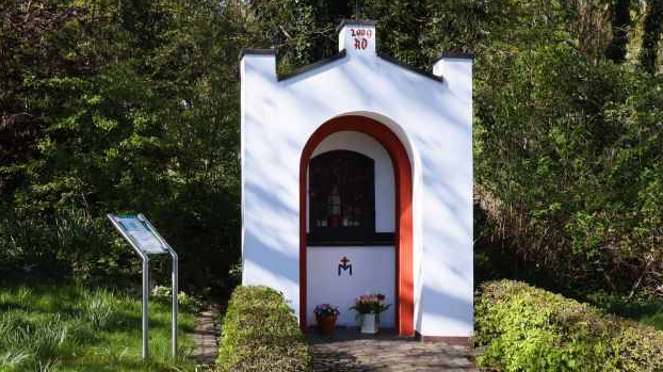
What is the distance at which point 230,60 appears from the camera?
47.5ft

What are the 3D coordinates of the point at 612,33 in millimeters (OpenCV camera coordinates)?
(5398, -2925, 14862)

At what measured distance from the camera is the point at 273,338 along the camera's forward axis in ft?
18.9

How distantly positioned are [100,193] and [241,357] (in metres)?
6.79

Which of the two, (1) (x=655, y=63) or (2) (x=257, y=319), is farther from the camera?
(1) (x=655, y=63)

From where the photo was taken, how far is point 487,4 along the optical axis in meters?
14.1

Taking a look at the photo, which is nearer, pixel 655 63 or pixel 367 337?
pixel 367 337

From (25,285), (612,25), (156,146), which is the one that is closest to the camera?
(25,285)

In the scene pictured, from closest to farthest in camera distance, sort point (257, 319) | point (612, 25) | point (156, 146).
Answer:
point (257, 319) → point (156, 146) → point (612, 25)

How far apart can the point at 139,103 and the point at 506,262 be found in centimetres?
631

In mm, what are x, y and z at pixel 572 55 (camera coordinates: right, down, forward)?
(3991, -2146, 12795)

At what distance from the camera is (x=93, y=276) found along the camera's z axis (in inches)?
394

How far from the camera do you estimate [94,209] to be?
11565 mm

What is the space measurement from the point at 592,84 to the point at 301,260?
21.2ft

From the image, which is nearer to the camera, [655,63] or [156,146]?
[156,146]

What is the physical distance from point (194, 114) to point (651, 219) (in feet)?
24.1

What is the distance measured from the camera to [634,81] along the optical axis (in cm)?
1236

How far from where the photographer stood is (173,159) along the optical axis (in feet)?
40.1

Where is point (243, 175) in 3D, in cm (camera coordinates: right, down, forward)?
(-98, -12, 878)

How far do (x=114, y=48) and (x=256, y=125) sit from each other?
23.1ft

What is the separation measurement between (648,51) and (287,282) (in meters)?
9.74

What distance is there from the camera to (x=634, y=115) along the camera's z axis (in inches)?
476

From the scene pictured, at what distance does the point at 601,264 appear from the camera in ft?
41.6
